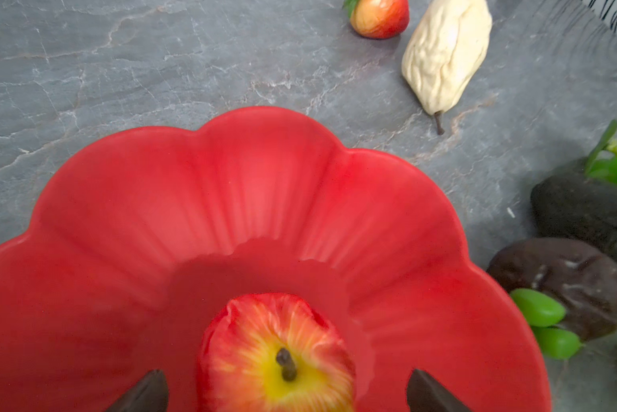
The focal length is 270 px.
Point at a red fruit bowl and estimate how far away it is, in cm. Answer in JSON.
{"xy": [177, 220], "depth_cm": 16.0}
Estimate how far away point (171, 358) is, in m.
0.147
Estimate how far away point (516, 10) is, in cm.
36.1
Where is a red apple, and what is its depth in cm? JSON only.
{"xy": [275, 365], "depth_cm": 9.3}
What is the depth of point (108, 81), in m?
0.220
